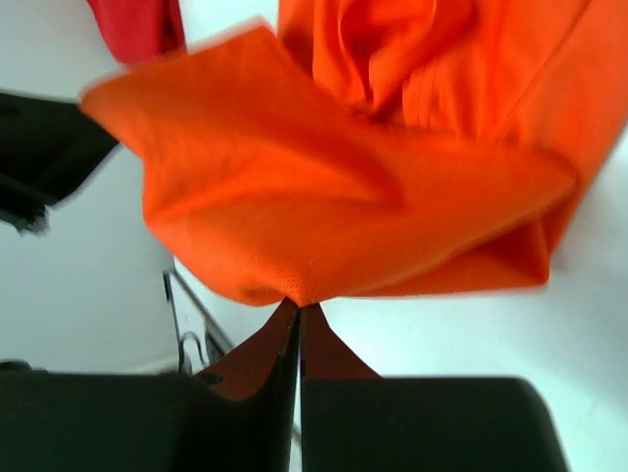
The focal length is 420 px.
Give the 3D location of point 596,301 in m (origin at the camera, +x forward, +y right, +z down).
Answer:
(0.204, 0.142, 0.033)

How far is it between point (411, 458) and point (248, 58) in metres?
0.293

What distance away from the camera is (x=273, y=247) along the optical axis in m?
0.159

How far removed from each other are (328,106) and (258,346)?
0.686 feet

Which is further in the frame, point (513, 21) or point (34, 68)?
point (34, 68)

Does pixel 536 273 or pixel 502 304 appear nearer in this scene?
pixel 536 273

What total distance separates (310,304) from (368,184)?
97 mm

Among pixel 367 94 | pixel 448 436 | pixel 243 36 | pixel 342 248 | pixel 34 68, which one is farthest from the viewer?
pixel 34 68

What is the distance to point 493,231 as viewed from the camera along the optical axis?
179 millimetres

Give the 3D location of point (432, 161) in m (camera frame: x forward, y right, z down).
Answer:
(0.217, 0.062, -0.038)

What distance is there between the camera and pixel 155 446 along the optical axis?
0.097ft

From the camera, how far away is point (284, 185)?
0.694 ft

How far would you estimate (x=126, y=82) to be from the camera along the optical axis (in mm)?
258

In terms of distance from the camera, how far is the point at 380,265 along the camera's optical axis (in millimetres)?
154

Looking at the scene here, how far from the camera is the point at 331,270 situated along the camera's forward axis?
0.144 metres

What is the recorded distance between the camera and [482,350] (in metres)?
0.273

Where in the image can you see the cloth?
(340, 200)

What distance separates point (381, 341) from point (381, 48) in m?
0.234
